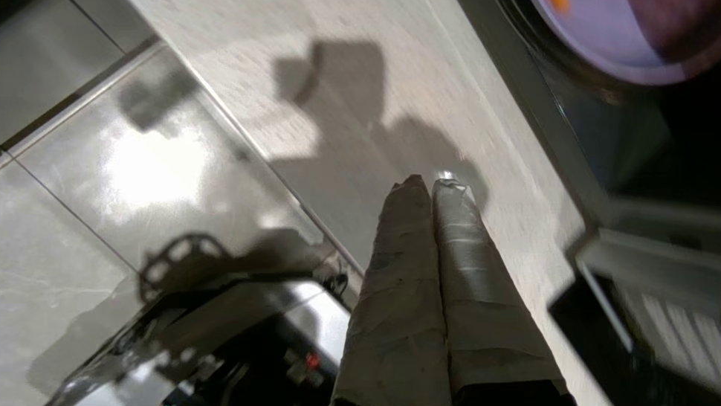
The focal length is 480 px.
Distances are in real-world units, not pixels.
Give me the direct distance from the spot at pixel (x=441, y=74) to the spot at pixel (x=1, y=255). It's about 41.8 inches.
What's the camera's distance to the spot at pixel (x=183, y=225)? 44.4 inches or so.
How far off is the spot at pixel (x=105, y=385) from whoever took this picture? About 34.6 inches.
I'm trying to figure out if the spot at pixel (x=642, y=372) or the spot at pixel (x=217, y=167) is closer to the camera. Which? Closer: the spot at pixel (x=642, y=372)
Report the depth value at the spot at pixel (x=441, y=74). I'd say 14.8 inches.
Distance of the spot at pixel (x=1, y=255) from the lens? The spot at pixel (x=1, y=255) sits about 40.6 inches away.
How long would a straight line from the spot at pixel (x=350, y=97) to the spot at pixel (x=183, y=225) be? Approximately 34.5 inches.
